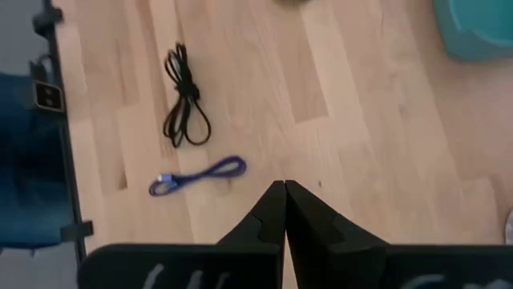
To aim the TCP right at the teal bin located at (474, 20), is that up or down in the image? Use a full sentence. Answer: Judging by the wrist camera, the tool tip reaches alignment with the teal bin by moving up.
which way to nudge the arm for the teal bin, left or right
Use a full sentence. Answer: The side of the gripper that the teal bin is on is the right.
